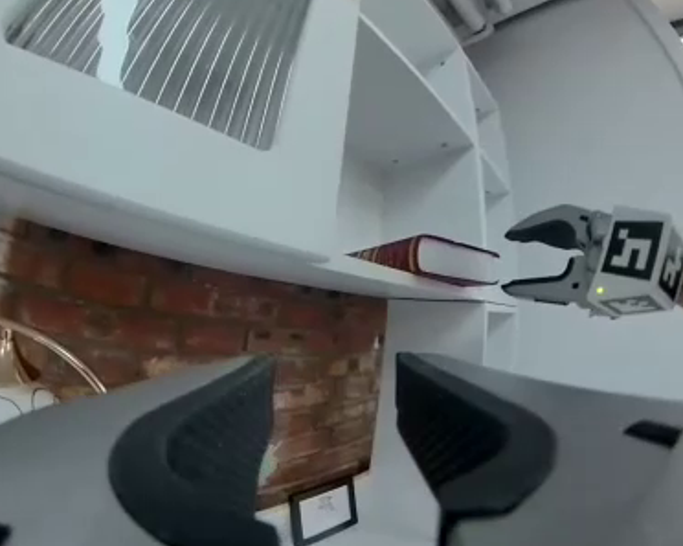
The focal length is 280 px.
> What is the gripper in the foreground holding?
The gripper in the foreground is open and isn't holding anything.
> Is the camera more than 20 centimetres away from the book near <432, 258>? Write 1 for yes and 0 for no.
1
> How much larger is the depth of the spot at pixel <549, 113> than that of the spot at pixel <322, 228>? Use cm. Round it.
70 centimetres
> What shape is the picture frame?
The picture frame is rectangular.
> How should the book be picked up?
Grip it firmly across its covers.
